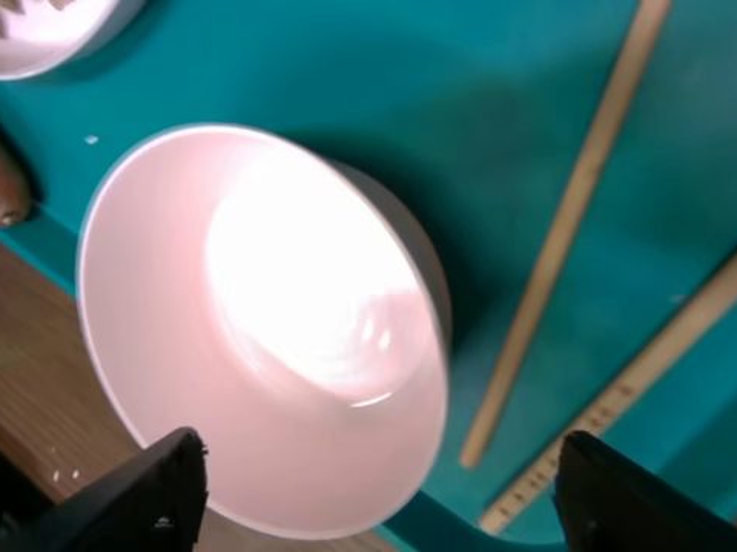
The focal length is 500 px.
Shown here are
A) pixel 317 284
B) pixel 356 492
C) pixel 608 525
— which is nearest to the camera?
pixel 608 525

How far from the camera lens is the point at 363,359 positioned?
172mm

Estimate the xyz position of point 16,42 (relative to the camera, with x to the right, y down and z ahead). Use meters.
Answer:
(-0.139, -0.092, 0.197)

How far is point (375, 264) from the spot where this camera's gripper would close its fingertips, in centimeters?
7.6

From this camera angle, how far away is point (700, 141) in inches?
4.72

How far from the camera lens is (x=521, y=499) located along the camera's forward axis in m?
0.165

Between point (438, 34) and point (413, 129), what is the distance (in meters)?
0.027

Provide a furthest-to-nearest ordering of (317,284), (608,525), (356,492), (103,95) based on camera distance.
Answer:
(103,95) > (317,284) > (356,492) > (608,525)

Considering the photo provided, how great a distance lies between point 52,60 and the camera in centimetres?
17.1

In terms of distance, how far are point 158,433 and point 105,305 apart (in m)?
0.044

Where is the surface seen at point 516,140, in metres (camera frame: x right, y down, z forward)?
(0.041, -0.038, 0.137)

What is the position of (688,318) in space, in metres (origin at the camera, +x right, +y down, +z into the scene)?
(0.085, 0.011, 0.130)

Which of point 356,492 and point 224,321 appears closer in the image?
point 356,492

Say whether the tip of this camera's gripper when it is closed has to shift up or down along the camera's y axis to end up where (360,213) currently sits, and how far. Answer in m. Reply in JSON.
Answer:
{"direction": "up", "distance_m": 0.054}

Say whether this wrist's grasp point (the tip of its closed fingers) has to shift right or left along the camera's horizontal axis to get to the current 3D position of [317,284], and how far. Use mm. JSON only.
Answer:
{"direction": "left", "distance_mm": 19}

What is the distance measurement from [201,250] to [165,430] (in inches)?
2.39

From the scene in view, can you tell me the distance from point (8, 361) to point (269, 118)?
219 millimetres

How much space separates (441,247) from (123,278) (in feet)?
0.330

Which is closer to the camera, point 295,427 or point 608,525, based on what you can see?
point 608,525

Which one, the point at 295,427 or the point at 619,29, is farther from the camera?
the point at 295,427

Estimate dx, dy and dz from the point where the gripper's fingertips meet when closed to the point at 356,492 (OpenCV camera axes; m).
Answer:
(-0.005, 0.029, 0.050)

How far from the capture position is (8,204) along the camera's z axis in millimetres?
207

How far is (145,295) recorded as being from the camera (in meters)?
0.165

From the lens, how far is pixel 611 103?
12.4 cm

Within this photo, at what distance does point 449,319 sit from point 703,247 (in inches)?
2.70

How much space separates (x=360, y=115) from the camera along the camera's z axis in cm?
15.3

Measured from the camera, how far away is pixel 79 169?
20.8 cm
